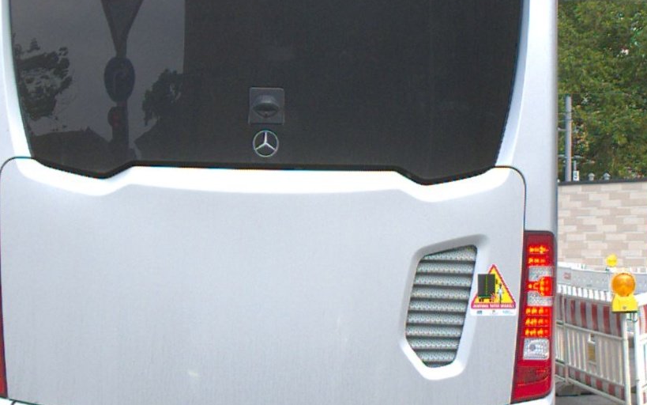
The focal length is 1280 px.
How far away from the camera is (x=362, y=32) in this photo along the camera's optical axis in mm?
5235

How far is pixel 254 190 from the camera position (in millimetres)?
5135

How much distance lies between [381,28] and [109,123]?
46.1 inches

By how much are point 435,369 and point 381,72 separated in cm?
117

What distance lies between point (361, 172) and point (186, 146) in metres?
0.71

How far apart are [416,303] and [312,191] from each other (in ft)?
2.01

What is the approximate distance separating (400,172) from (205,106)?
32.7 inches

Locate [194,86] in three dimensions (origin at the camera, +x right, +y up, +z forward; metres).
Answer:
(-0.52, 0.45, 5.21)

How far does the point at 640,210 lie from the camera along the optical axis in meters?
29.1

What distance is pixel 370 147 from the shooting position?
5.24 meters

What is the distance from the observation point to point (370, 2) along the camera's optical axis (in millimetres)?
5225

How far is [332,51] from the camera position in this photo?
5.16 meters

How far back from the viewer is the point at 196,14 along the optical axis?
204 inches

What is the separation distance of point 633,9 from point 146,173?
246 ft

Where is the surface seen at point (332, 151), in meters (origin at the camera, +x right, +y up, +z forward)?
(0.04, 0.20, 5.19)

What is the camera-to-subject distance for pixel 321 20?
204 inches

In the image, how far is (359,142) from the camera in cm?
525

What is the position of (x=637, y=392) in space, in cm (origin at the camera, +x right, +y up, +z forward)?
(331, -191, 1340)
